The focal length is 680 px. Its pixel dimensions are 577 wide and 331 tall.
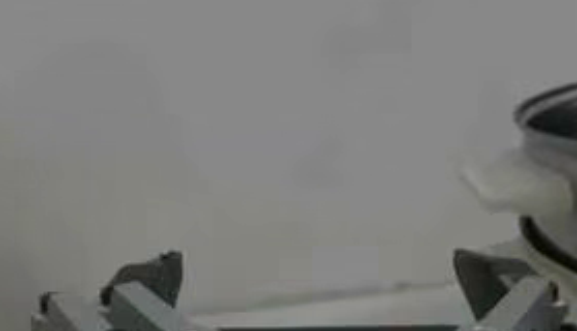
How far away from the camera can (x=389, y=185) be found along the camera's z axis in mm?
708

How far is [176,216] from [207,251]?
5.0 cm

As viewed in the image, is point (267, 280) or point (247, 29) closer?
point (247, 29)

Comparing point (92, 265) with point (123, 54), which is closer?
point (123, 54)

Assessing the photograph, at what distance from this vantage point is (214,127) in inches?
27.80

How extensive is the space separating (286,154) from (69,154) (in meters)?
0.232

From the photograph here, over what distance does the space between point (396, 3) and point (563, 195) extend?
355 millimetres

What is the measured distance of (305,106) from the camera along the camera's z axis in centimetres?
69.4

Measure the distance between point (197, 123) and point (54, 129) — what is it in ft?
0.507

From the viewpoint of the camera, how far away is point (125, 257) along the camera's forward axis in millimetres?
749

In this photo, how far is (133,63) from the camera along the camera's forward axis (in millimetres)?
696

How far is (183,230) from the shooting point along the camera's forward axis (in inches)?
28.99

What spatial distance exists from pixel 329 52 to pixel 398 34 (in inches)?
2.77

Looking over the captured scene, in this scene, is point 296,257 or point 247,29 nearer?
point 247,29

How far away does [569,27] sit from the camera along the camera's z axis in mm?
654

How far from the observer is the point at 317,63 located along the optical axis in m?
0.682

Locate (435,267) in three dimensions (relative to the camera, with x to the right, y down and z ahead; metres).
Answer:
(0.154, 0.106, 0.727)

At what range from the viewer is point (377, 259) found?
729 mm

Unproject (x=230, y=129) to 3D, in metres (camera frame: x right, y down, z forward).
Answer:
(-0.061, -0.038, 0.705)

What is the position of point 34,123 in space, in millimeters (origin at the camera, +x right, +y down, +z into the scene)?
(-271, -45, 720)

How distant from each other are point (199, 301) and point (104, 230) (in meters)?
0.128
